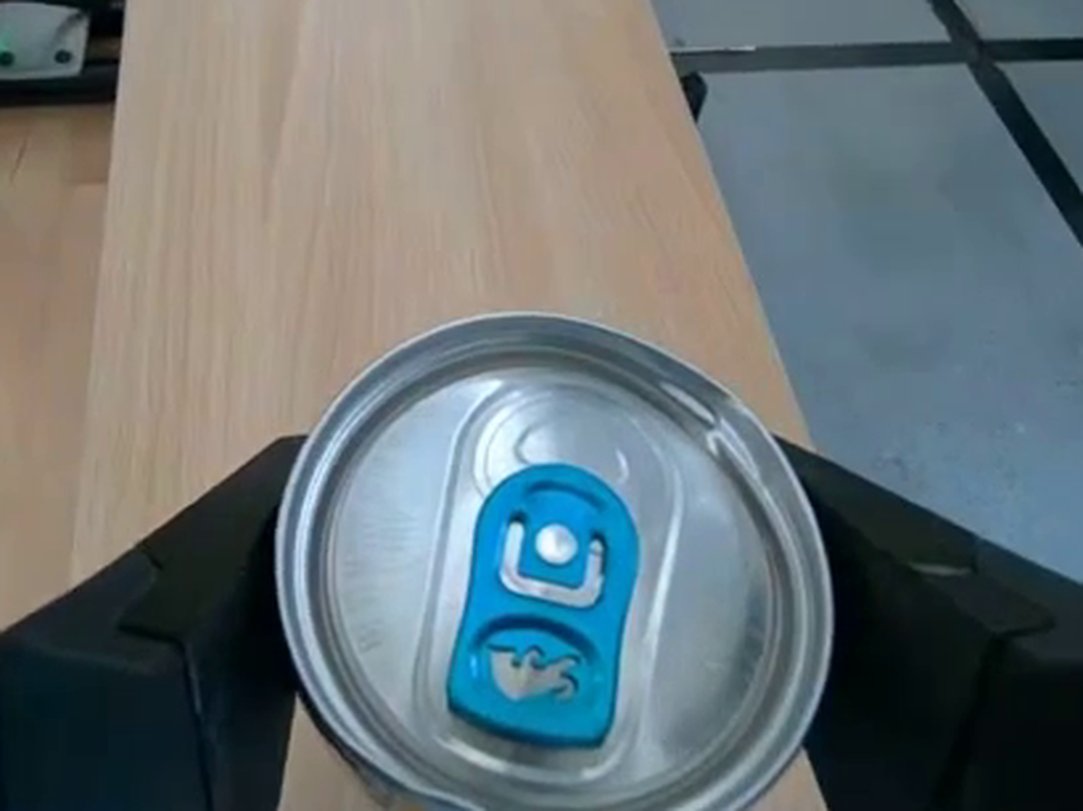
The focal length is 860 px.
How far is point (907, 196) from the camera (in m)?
1.559
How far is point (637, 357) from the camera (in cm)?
8.4
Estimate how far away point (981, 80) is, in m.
1.738
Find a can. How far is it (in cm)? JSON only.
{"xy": [556, 595], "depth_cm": 7.3}
